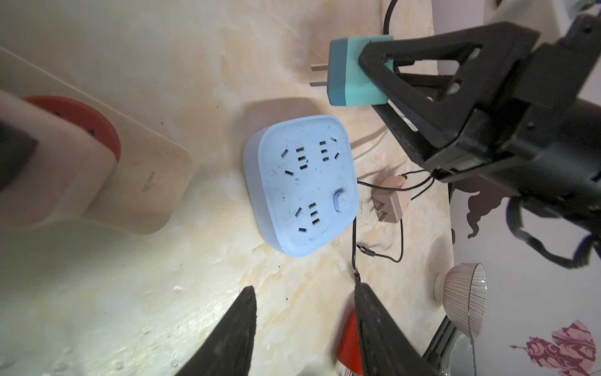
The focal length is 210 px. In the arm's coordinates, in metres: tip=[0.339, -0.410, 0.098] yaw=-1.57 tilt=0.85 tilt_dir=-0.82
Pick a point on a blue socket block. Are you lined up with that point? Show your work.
Blue socket block: pixel (304, 182)
Where the gripper would land if it went straight down: (233, 259)
Gap right in the image ~ 0.041 m
Gap up in the image ~ 0.054 m
Image right, in the arm's axes = (cos(yaw), sin(yaw)) = (cos(-1.57), sin(-1.57)) = (0.001, -1.000)
Image up, in the arm's axes = (-sin(yaw), cos(yaw)) = (1.000, 0.001)
Move = gap right * image right + gap up * image up = 0.041 * (0.001, -1.000) + 0.054 * (1.000, 0.001) = (0.054, -0.041) m
Goal = tip + move = (0.339, -0.410) + (0.054, -0.041) = (0.393, -0.451) m
Distance to move = sqrt(0.054**2 + (-0.041)**2) = 0.068 m
Lined up (within 0.02 m)? 0.068 >= 0.02, so no
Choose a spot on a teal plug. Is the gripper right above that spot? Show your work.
Teal plug: pixel (345, 78)
Where the gripper would land if it went straight down: (233, 259)
Gap right in the image ~ 0.054 m
Gap up in the image ~ 0.123 m
Image right, in the arm's axes = (cos(yaw), sin(yaw)) = (cos(-1.57), sin(-1.57)) = (0.001, -1.000)
Image up, in the arm's axes = (-sin(yaw), cos(yaw)) = (1.000, 0.001)
Move = gap right * image right + gap up * image up = 0.054 * (0.001, -1.000) + 0.123 * (1.000, 0.001) = (0.123, -0.054) m
Goal = tip + move = (0.339, -0.410) + (0.123, -0.054) = (0.462, -0.464) m
Distance to move = sqrt(0.123**2 + (-0.054)**2) = 0.134 m
Lined up (within 0.02 m)? 0.134 >= 0.02, so no
